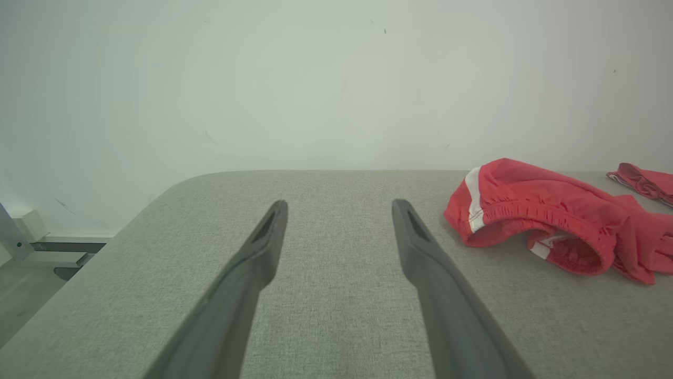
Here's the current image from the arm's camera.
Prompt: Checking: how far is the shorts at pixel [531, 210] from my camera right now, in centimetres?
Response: 23.2

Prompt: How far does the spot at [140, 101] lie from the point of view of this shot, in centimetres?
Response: 56.3

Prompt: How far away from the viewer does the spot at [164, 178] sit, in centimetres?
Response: 64.8

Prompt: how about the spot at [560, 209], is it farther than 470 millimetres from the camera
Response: Nope.

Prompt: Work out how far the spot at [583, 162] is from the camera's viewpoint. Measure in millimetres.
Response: 674

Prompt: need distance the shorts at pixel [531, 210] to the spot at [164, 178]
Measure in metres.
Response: 0.753

